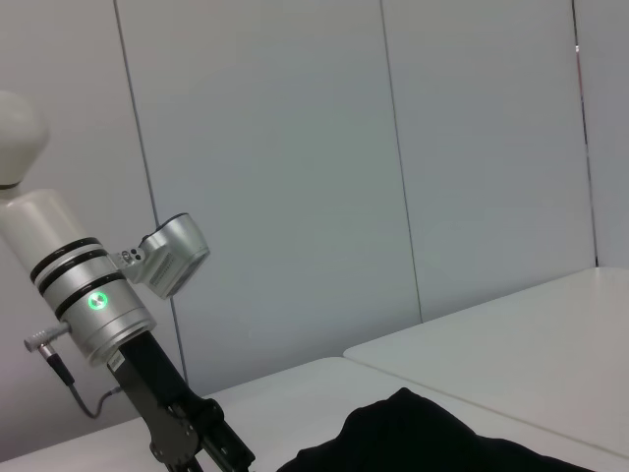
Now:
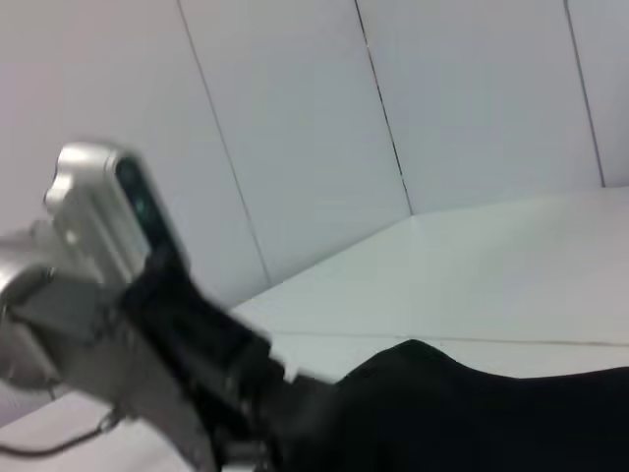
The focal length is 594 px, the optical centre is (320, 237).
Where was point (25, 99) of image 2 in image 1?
[214, 96]
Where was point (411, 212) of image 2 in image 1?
[596, 262]
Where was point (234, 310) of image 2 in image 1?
[379, 340]
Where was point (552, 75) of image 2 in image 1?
out of view
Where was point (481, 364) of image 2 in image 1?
out of view
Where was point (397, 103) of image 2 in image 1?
[603, 138]
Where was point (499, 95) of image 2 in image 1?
out of view
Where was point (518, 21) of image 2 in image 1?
out of view
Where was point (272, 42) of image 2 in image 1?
[471, 57]
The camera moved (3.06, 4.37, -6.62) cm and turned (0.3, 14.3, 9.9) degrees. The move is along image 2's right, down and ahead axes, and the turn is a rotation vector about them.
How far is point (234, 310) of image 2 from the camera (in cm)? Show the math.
Same point in image 1: (379, 340)
Lens distortion: small
With the camera's turn undone = (379, 340) rotated by (-0.3, -14.3, -9.9) degrees = (248, 345)
Disparity in y = 345 - 310 = 35 px
Pixels from centre = 345 - 237 = 108 px
Depth = (focal length * move down - pixels from centre * move ahead) / disparity = (594 * 4.37 - 108 * (-6.62)) / 35 = (2595.78 - (-714.96)) / 35 = 3310.74 / 35 = 94.6 cm
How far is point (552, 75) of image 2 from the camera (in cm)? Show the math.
Same point in image 1: out of view, so can't triangulate
Estimated depth ~ 101.6 cm
